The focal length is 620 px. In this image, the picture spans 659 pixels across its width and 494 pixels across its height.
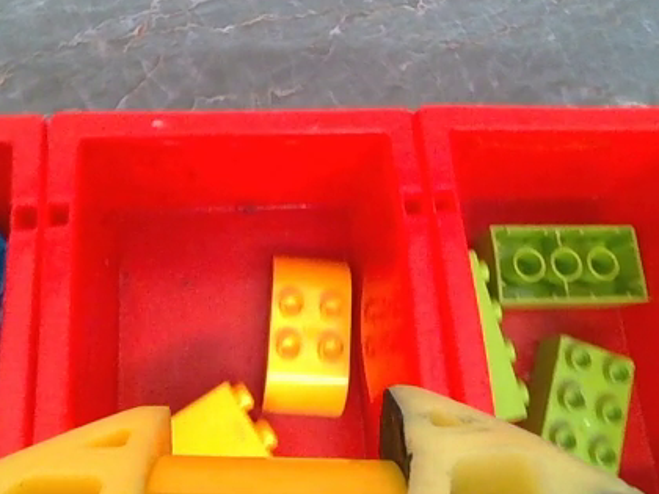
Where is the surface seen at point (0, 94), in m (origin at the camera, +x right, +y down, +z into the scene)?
(-0.150, -0.069, 0.264)

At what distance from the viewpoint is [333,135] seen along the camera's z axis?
20.2 centimetres

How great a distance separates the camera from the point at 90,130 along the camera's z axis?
0.187 m

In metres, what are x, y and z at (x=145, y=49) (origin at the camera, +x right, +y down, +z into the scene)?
(-0.088, -0.094, 0.281)

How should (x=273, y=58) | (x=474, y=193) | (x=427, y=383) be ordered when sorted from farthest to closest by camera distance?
(x=273, y=58) → (x=474, y=193) → (x=427, y=383)

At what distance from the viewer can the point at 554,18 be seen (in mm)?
323

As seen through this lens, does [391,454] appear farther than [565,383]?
No

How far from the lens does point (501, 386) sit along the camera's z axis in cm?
23.7

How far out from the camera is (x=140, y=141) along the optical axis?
0.193 m

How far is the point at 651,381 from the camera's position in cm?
27.0

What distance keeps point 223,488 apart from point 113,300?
184 mm

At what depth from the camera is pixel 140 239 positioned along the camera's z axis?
0.840 ft

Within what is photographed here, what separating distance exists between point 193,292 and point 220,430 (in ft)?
0.209

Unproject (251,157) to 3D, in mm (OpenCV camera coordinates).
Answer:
(-28, -32, 215)

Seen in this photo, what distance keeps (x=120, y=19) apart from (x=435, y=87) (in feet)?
0.513

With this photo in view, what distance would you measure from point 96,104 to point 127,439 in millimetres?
227

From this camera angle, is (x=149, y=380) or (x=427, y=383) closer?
(x=427, y=383)

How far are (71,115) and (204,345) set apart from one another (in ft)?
0.359

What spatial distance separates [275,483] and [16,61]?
10.49 inches

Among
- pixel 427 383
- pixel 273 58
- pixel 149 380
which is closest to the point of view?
pixel 427 383

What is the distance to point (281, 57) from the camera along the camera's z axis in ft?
0.957

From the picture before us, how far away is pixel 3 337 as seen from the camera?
0.171 m

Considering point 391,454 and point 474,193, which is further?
point 474,193
